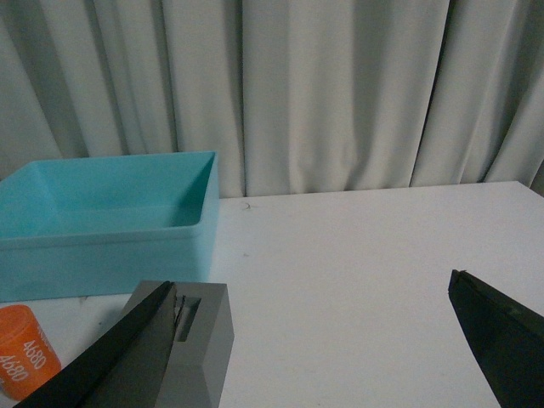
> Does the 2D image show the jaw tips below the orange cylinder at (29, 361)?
No.
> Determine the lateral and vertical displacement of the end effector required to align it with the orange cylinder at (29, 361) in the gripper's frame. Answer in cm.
The gripper should go 22.8 centimetres left and 20.2 centimetres down.
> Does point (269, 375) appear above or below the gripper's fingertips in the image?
In the image, point (269, 375) is below the gripper's fingertips.
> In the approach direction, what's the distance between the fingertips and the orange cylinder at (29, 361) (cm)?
Roughly 11.6 centimetres.
